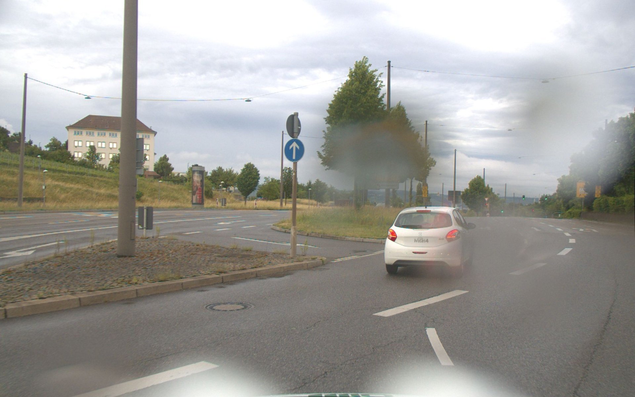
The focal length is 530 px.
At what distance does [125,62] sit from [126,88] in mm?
577

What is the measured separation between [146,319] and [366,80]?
30.1m

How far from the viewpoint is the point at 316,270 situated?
41.0 ft

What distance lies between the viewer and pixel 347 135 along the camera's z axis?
33.5 m

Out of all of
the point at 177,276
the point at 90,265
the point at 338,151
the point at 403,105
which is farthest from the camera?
the point at 403,105

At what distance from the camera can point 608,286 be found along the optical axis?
1031 centimetres

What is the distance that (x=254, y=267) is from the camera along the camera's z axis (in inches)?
458

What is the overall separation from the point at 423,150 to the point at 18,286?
5469 centimetres

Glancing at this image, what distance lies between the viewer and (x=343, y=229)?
25.7 m

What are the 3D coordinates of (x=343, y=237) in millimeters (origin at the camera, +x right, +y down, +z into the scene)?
(889, 1731, 22806)

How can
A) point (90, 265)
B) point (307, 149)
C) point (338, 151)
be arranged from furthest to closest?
point (338, 151) → point (307, 149) → point (90, 265)

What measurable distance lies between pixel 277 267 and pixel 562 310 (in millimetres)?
6154

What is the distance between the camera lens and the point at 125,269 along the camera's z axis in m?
10.5

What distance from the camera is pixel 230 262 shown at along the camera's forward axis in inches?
480

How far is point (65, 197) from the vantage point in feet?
226

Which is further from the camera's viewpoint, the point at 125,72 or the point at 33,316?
the point at 125,72

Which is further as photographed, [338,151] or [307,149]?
[338,151]

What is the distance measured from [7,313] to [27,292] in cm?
107

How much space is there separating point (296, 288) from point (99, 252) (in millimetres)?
6455

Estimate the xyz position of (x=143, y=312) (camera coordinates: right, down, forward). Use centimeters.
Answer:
(-254, 159, 757)

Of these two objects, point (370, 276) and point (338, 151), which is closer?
point (370, 276)

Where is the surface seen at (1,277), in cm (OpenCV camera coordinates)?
(-568, 139, 945)

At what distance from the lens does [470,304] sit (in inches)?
328
